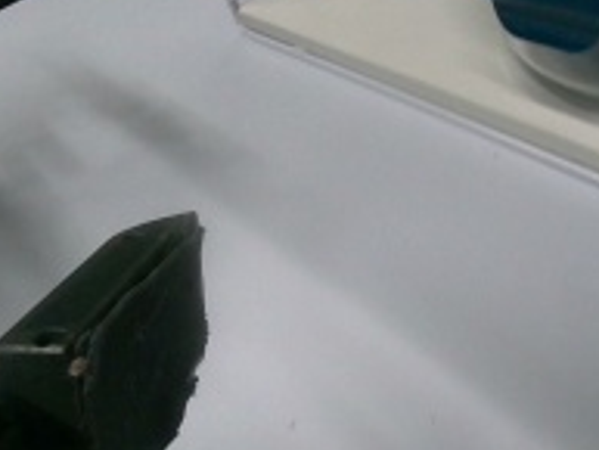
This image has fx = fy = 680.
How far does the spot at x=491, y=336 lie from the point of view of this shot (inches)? 7.6
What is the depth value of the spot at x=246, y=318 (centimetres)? 22.9
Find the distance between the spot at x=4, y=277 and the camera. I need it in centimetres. 28.5
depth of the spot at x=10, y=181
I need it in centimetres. 33.6
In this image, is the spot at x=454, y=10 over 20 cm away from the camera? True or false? True.
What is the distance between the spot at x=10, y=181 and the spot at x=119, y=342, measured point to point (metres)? 0.290
